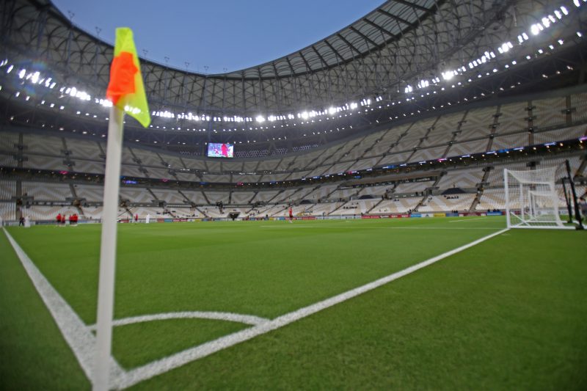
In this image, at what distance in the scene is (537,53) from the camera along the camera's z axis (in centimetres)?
3031

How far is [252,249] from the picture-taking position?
255 inches

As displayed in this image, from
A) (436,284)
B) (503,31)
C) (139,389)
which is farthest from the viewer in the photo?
(503,31)

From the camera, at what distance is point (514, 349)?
1405 millimetres

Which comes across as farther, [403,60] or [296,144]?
[296,144]

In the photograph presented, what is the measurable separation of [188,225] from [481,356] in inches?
988

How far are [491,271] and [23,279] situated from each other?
21.1ft

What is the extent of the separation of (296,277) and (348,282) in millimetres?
683

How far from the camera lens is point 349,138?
57.2 m

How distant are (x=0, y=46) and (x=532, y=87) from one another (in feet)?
215

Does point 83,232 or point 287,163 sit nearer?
point 83,232

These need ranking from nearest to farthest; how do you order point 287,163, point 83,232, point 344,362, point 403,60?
point 344,362, point 83,232, point 403,60, point 287,163

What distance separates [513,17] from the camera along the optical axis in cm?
2444

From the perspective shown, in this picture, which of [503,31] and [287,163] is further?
[287,163]

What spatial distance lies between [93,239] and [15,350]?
10702 mm

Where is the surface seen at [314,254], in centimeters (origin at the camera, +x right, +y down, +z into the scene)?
(43, 122, 526)

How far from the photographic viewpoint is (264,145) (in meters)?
64.9

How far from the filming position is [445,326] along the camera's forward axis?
1753 mm

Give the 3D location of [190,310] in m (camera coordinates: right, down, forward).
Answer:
(-0.89, 0.99, 2.21)

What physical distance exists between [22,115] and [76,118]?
6619 mm

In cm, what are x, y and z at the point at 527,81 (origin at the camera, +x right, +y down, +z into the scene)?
(3452, -1675, 3769)

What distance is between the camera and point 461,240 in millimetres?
6879

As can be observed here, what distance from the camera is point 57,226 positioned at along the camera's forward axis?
2577cm
